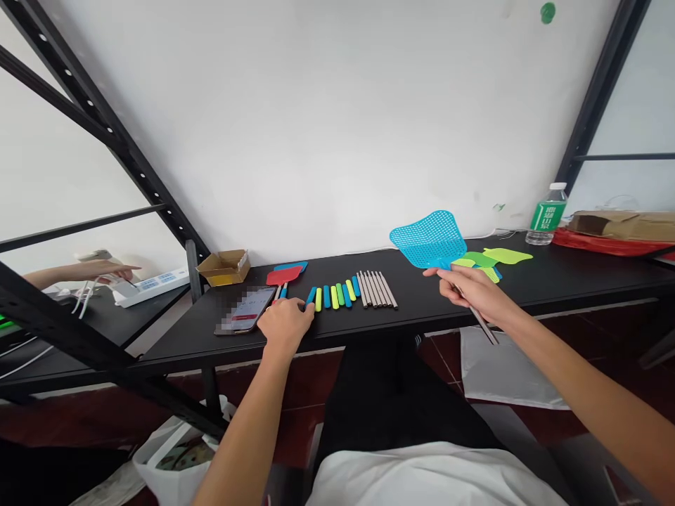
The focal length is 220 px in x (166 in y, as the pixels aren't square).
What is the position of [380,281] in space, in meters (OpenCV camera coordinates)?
(0.110, 0.093, 0.551)

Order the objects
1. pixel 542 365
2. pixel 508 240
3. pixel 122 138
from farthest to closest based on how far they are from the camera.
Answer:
pixel 508 240, pixel 122 138, pixel 542 365

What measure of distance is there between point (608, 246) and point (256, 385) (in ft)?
2.797

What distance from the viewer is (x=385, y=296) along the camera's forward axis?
487 millimetres

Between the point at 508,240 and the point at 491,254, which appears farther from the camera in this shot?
the point at 508,240

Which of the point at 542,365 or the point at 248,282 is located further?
the point at 248,282

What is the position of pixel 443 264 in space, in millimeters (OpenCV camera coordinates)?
(161, 22, 320)

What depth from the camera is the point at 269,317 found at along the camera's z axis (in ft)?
1.371

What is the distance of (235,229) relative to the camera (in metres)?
0.725

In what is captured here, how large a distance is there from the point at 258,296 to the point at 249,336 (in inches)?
5.35

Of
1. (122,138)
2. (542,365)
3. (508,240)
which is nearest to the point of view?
(542,365)

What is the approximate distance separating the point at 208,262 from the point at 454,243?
676 mm

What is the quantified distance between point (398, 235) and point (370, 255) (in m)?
0.370

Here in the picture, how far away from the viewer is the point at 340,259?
2.408 feet

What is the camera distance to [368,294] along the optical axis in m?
0.505

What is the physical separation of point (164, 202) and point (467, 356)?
1.352 m

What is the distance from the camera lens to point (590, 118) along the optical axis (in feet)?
1.626

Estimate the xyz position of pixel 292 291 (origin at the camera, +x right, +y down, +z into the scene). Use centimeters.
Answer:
(-11.1, 13.0, 58.7)

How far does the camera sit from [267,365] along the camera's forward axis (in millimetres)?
341

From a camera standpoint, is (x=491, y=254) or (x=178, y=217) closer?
(x=491, y=254)

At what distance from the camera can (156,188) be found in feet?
2.084

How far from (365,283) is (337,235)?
0.256m

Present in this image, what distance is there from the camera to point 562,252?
0.582 metres
